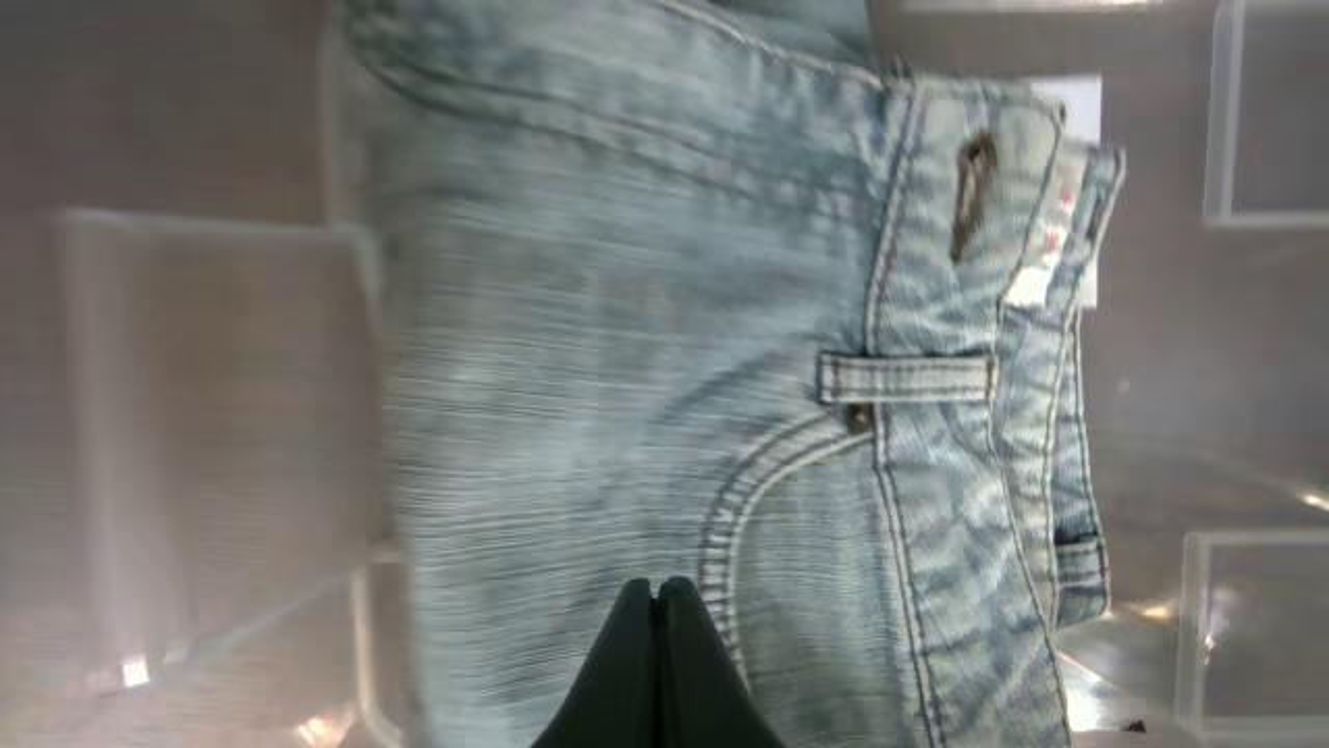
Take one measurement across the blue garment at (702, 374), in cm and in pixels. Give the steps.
Real span ≈ 18.9 cm
Edge pixels: (389, 374), (1076, 374)
Span in pixels = 1076 - 389 = 687 px
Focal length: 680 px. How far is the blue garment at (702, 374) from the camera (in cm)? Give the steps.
Depth = focal length × real span / span in pixels = 680 × 18.9 / 687 = 18.7 cm
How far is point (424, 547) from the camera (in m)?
0.160
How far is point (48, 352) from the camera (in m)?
0.214
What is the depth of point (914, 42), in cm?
20.4
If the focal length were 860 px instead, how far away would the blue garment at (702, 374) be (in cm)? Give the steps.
Depth = focal length × real span / span in pixels = 860 × 18.9 / 687 = 23.7 cm
